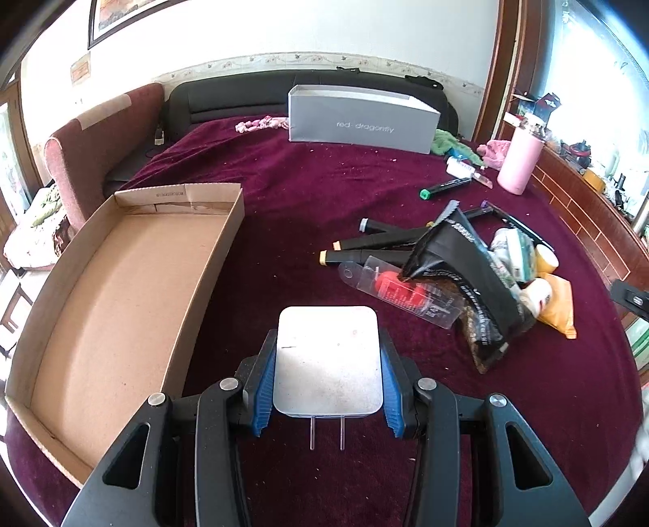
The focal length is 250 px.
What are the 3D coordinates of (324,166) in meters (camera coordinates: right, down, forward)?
(-0.002, -0.167, 0.359)

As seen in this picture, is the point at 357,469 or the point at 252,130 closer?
the point at 357,469

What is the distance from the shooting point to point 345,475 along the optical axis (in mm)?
113

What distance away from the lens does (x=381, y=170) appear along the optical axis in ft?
1.196

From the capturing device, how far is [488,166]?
465 mm

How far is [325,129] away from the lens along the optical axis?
0.404m

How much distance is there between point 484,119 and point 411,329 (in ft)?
5.678

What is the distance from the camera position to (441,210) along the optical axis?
305mm

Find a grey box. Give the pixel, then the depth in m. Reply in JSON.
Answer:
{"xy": [361, 120], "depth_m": 0.388}

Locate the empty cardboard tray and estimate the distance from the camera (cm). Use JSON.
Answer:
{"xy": [118, 292], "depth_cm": 17.6}

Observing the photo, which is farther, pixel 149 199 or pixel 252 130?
pixel 252 130

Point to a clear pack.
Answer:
[402, 290]

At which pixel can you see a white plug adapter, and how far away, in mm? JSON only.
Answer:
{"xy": [327, 361], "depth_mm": 98}

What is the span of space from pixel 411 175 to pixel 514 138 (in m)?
0.262

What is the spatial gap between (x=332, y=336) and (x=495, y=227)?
322mm

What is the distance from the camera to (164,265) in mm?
203

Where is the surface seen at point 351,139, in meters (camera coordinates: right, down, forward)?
(0.048, -0.255, 0.420)

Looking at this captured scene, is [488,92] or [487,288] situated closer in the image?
[487,288]

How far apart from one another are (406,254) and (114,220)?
1.166 ft

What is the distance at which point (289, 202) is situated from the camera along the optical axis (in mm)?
287

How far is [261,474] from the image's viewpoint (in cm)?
11.0
